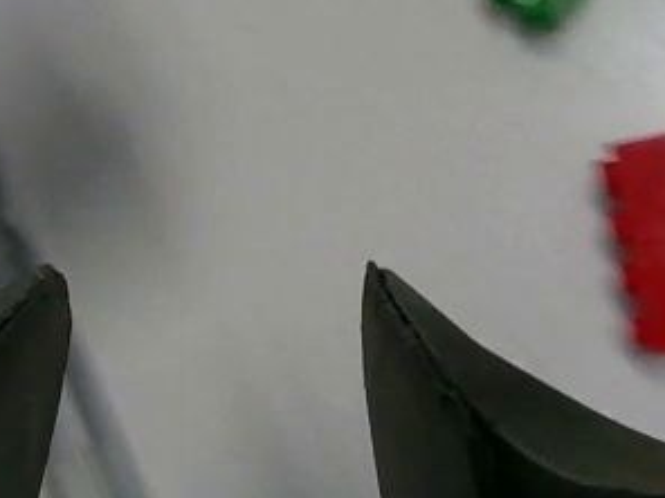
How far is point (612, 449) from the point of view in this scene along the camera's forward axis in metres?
0.079

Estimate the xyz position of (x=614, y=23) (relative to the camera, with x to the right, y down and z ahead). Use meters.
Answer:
(0.096, -0.078, 0.306)

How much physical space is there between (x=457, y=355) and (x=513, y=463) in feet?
0.106

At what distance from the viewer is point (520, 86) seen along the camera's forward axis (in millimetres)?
315

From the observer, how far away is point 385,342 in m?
0.137

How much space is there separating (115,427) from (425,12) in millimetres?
206

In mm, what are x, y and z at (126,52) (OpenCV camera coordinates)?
(-91, -87, 378)

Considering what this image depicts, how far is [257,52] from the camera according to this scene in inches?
13.96

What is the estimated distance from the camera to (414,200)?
32.4 centimetres

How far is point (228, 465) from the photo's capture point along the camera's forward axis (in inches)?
13.37

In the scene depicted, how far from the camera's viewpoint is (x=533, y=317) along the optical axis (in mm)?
305

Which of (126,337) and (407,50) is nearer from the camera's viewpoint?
(407,50)

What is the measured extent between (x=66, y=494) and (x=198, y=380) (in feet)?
0.257

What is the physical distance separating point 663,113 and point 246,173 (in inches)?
6.05

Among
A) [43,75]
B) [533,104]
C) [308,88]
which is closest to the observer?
[533,104]

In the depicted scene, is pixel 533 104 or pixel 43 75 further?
pixel 43 75

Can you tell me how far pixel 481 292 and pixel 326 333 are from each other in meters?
0.059

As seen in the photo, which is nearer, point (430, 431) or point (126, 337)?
point (430, 431)

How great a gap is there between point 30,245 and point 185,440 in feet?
0.381

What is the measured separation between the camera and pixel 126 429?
35.8 cm

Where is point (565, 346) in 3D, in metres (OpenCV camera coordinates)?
(0.076, 0.032, 0.301)

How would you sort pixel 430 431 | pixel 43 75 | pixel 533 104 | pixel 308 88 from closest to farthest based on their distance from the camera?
pixel 430 431 < pixel 533 104 < pixel 308 88 < pixel 43 75

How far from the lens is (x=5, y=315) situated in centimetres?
11.6
